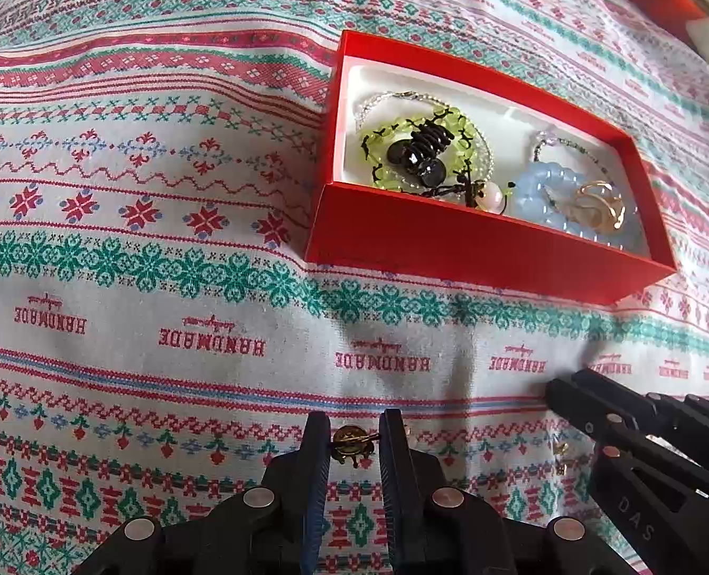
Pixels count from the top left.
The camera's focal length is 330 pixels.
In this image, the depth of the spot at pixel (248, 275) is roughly 145 mm.
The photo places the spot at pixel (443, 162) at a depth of 153 mm.
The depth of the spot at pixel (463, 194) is 148 mm.
